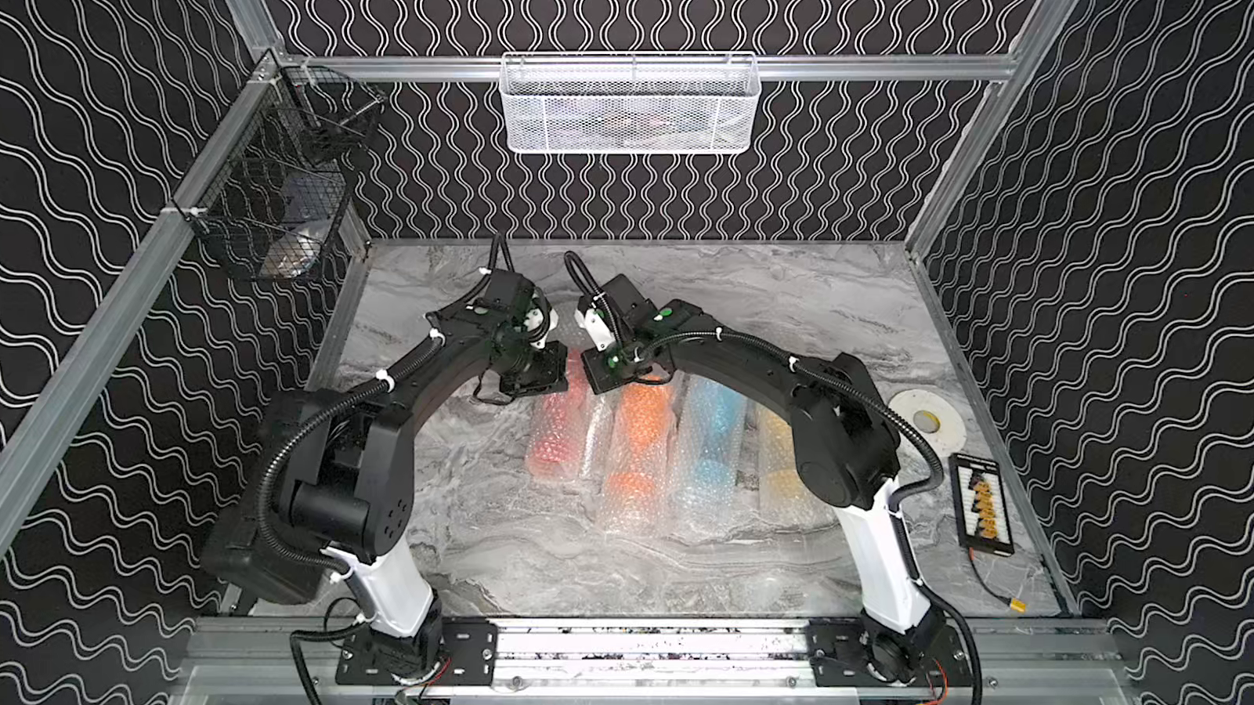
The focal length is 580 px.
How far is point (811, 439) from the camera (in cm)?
54.1
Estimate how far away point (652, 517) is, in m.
0.798
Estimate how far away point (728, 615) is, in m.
0.796
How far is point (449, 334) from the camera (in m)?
0.636
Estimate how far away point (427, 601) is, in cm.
65.9
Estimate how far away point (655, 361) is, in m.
0.714
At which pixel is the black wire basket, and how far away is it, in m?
(269, 197), 0.954 m
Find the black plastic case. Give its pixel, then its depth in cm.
(260, 553), 66.7 cm
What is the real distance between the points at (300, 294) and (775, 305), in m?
0.879
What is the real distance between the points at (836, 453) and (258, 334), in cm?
85.3
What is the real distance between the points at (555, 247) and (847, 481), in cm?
81.8
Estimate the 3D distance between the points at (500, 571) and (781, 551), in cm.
40.5
